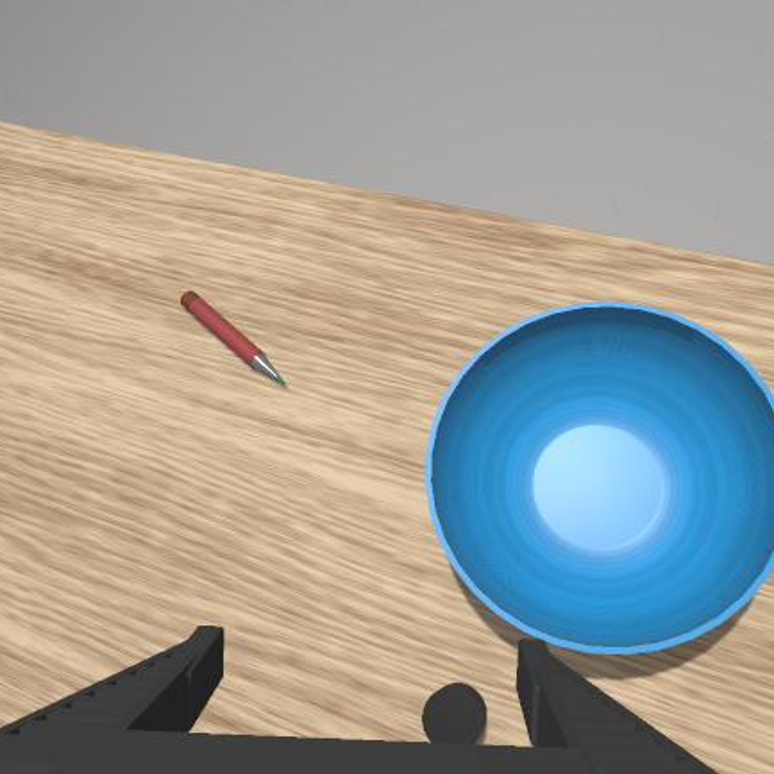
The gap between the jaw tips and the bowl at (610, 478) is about 24.4 cm.
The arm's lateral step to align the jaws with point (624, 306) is 11.3 cm to the right.
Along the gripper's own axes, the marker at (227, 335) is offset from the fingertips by 11.4 cm to the left, 7.9 cm up and 28.6 cm forward.
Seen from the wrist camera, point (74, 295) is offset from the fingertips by 23.7 cm to the left.
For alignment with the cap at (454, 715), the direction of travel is right.
